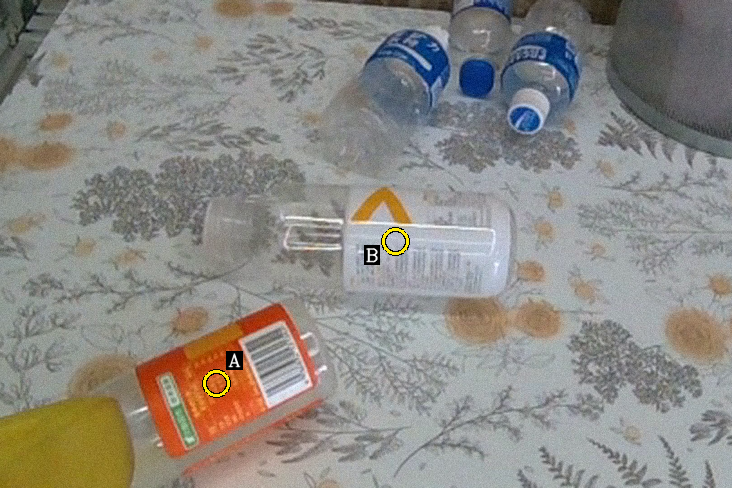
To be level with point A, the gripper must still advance 18.5 cm.
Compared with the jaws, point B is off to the left.
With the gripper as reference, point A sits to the left.
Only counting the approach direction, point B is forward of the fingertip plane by 28.5 cm.
